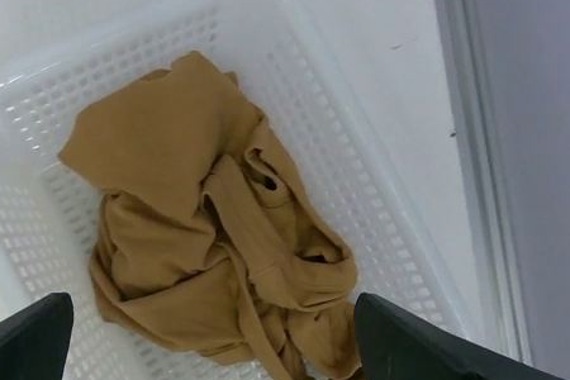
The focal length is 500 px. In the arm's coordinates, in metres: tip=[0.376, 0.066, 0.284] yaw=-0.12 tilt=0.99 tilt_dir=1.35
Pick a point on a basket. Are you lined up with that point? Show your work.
Basket: at (23, 122)
Going straight down, the gripper lands at: (173, 302)
Error right in the picture: about -0.105 m
Error up in the picture: about 0.124 m
Picture right, in the arm's axes = (cos(yaw), sin(yaw)) = (cos(-0.12), sin(-0.12)) = (0.993, -0.120)
Picture up, in the arm's axes = (-sin(yaw), cos(yaw)) = (0.120, 0.993)
Move = error right * picture right + error up * picture up = -0.105 * (0.993, -0.120) + 0.124 * (0.120, 0.993) = (-0.089, 0.136) m
Goal = tip + move = (0.376, 0.066) + (-0.089, 0.136) = (0.287, 0.202) m
Distance to move = sqrt((-0.089)^2 + 0.136^2) = 0.163 m
Lined up (within 0.02 m)? 0.163 >= 0.02, so no
